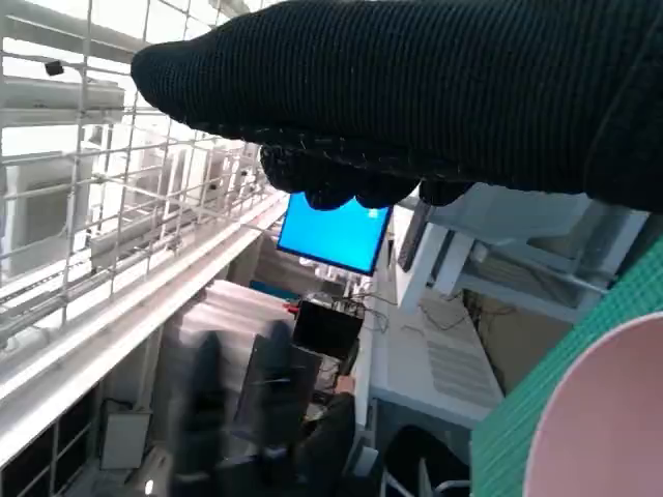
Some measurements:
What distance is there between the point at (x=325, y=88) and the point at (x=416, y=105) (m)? About 0.015 m.
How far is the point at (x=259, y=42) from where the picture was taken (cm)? About 7.0 cm.
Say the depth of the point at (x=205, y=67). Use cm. About 7.4 cm.
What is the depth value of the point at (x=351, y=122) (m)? About 0.068 m.
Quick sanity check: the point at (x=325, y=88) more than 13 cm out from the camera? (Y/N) N.
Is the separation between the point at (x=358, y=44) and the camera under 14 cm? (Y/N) Y.
